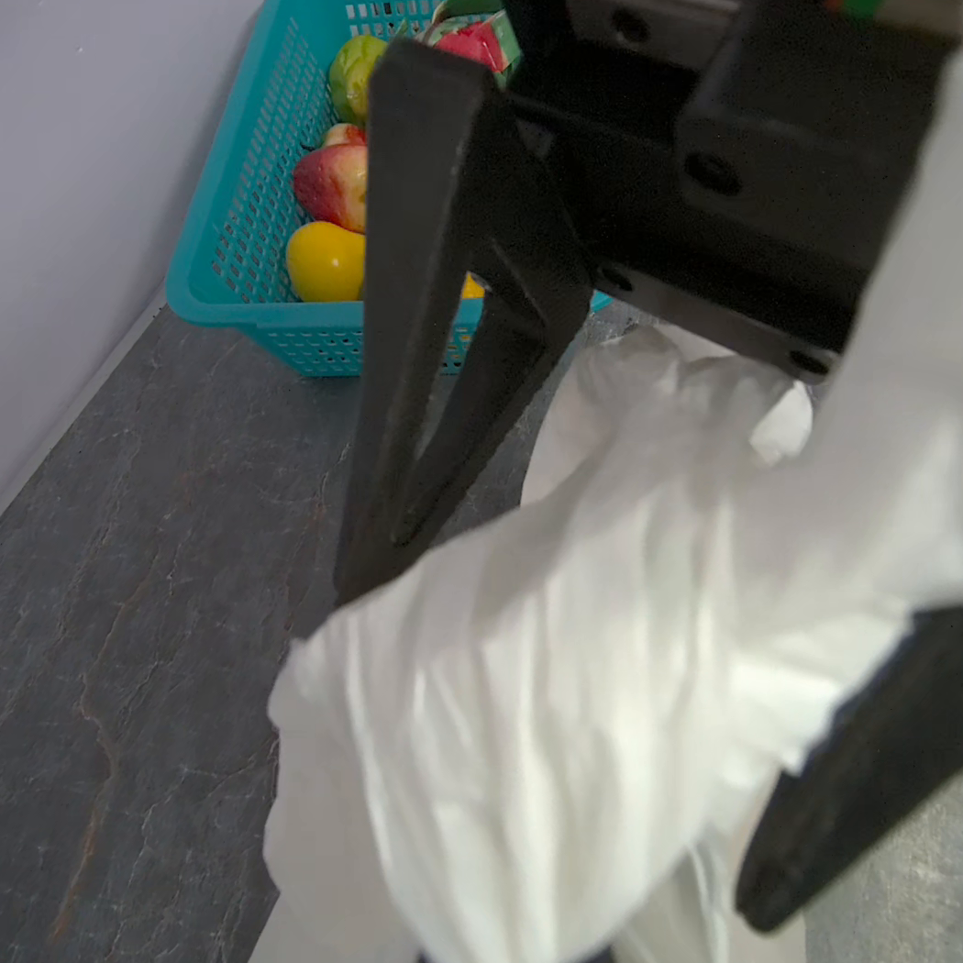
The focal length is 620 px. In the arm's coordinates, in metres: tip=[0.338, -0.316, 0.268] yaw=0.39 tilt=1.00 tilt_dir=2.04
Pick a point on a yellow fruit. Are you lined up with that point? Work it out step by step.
Yellow fruit: pixel (323, 254)
Spot straight below the gripper: (556, 835)
Offset right in the image ≈ -0.140 m
Offset up in the image ≈ 0.324 m
Image right, in the arm's axes = (cos(yaw), sin(yaw)) = (cos(0.39), sin(0.39)) = (0.925, 0.380)
Image up, in the arm's axes = (-sin(yaw), cos(yaw)) = (-0.380, 0.925)
Move = offset right · image right + offset up · image up = -0.140 · (0.925, 0.380) + 0.324 · (-0.380, 0.925) = (-0.253, 0.247) m
Target = tip + move = (0.338, -0.316) + (-0.253, 0.247) = (0.085, -0.069) m
Distance to move = √((-0.253)² + 0.247²) = 0.354 m
Lined up (within 0.02 m)? 0.354 ≥ 0.02, so no
